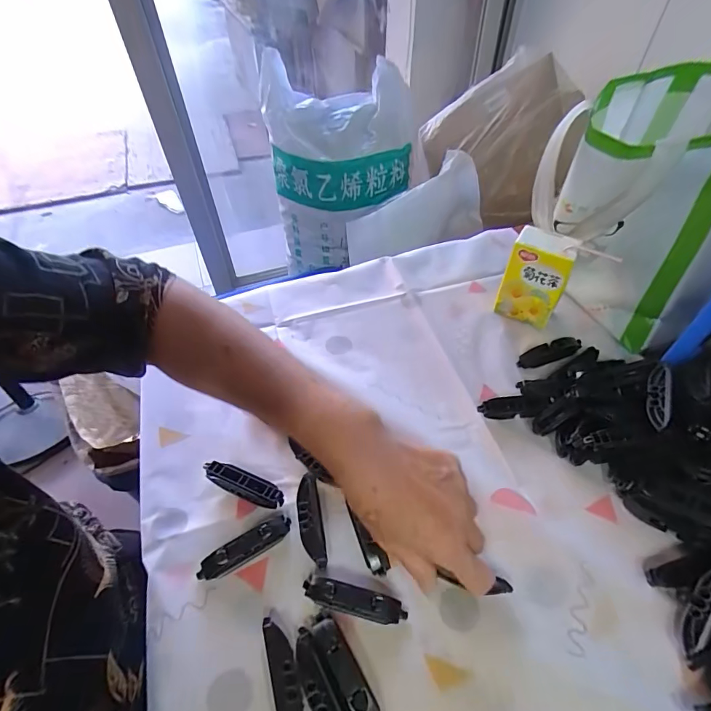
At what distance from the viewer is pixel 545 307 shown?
0.49 m

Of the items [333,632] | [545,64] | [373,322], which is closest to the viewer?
[333,632]

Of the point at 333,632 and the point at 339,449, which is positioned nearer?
the point at 339,449

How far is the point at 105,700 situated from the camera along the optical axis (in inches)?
12.88

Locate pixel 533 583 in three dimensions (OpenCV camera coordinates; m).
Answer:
(0.146, 0.187, 0.341)

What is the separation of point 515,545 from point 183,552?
28.7 centimetres

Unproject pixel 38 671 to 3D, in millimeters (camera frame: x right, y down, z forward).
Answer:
(-206, 205, 271)

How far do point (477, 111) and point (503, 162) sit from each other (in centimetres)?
12.5

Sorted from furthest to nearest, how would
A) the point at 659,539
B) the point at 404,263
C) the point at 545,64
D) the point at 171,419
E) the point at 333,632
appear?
the point at 545,64 → the point at 404,263 → the point at 171,419 → the point at 659,539 → the point at 333,632

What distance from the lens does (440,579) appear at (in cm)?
34.4

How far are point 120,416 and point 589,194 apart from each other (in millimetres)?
820

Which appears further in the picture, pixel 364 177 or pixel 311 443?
pixel 364 177

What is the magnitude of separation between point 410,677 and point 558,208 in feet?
1.56

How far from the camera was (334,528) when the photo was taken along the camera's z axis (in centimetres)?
37.2

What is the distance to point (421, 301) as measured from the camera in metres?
0.55

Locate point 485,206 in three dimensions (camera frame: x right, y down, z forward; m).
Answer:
(0.314, -0.360, 1.003)

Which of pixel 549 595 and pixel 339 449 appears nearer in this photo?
pixel 339 449

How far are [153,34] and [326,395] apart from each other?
1031mm

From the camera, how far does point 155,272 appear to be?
0.33 meters

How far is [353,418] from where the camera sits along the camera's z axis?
295mm

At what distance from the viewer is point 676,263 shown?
1.441 ft

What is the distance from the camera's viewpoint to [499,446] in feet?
1.39

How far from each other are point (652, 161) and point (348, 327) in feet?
1.11
